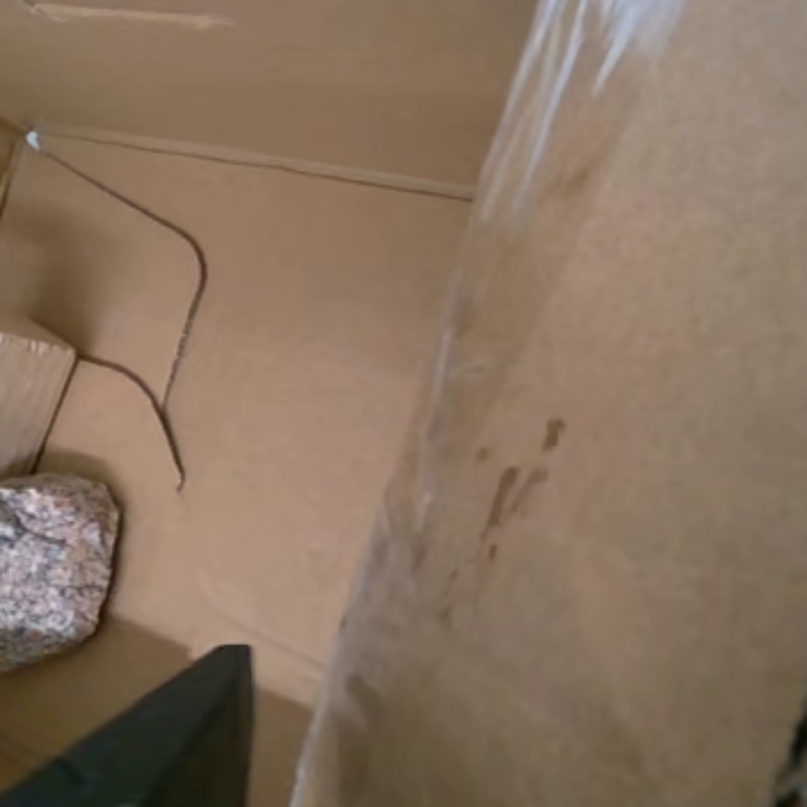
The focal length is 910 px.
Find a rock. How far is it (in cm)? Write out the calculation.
Location: (42, 531)
Opposite edges: (23, 667), (51, 474)
Apparent span = √((51 − 23)² + (667 − 474)²) = 195 px
Real span ≈ 5.7 cm
Depth = focal length × real span / apparent span = 910 × 5.7 / 195 = 26.6 cm
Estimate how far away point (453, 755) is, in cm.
7.2
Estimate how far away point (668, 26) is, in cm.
7.1
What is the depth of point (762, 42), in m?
0.058
